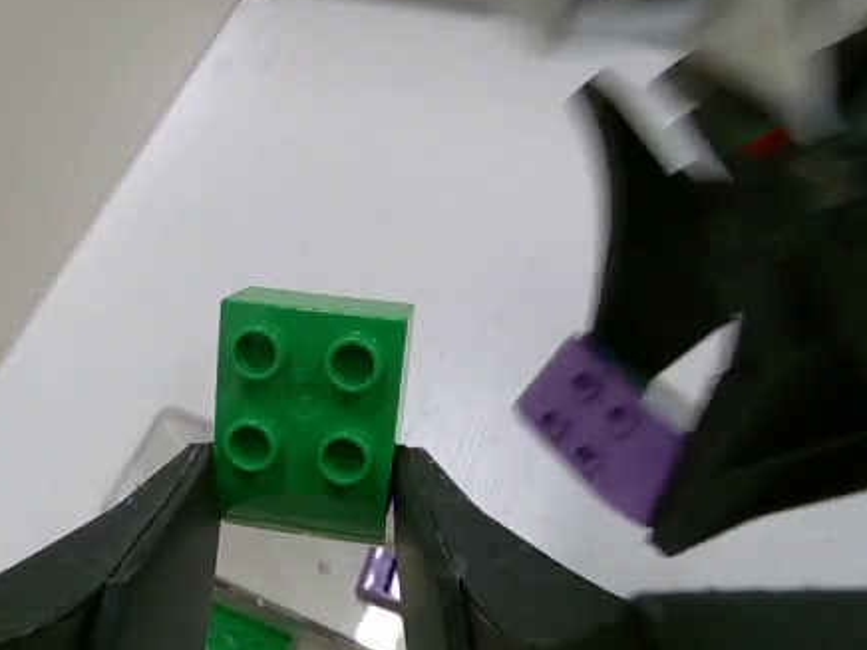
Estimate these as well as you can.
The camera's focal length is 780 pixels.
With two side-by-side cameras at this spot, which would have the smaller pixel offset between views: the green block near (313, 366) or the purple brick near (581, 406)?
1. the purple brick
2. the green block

1

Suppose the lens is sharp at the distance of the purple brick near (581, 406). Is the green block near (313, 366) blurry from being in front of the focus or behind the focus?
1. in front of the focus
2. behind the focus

1

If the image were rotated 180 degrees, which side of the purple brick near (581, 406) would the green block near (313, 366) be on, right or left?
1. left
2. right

2

